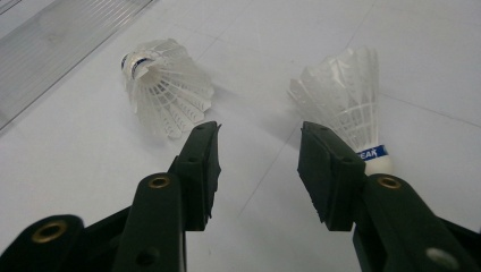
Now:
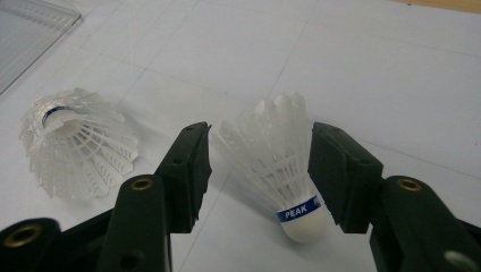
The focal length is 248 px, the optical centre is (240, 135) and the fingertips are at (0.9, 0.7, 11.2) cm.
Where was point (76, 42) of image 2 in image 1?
[154, 15]
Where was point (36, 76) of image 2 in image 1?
[120, 40]
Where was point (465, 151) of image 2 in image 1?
out of view
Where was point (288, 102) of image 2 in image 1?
[368, 54]
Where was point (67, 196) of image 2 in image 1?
[150, 131]
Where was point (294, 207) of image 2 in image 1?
[364, 151]
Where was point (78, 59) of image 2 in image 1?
[156, 28]
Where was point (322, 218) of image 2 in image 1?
[390, 164]
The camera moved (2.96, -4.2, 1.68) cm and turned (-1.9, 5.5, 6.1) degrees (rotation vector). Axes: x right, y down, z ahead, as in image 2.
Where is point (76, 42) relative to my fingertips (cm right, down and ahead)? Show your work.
In image 1: (154, 15)
Lens distortion: small
With the camera's turn undone = (154, 15) rotated by (1.9, -5.5, -6.1) degrees = (111, 11)
Disparity in x = 111 - 76 = 35 px
Pixels from centre = 111 - 240 = -129 px
Depth = (focal length · move right - pixels from centre · move ahead) / disparity = (248 · 2.96 - (-129) · 1.68) / 35 = (734.08 - (-216.72)) / 35 = 950.8 / 35 = 27.2 cm
Right of the camera ≈ -18.2 cm
Down from the camera ≈ -10.4 cm
Offset = (right, down, depth) - fingertips = (-18.2, -10.4, 27.2) - (0.9, 0.7, 11.2) = (-19.1, -11.1, 16.0) cm
Between the fingers? no
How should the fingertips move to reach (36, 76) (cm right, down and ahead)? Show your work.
In image 1: (120, 40)
Lens distortion: small
With the camera's turn undone = (120, 40) rotated by (1.9, -5.5, -6.1) degrees = (76, 40)
Disparity in x = 76 - 36 = 40 px
Pixels from centre = 76 - 240 = -164 px
Depth = (focal length · move right - pixels from centre · move ahead) / disparity = (248 · 2.96 - (-164) · 1.68) / 40 = (734.08 - (-275.52)) / 40 = 1009.6 / 40 = 25.2 cm
Right of the camera ≈ -20.9 cm
Down from the camera ≈ -6.1 cm
Offset = (right, down, depth) - fingertips = (-20.9, -6.1, 25.2) - (0.9, 0.7, 11.2) = (-21.8, -6.8, 14.0) cm
Between the fingers? no
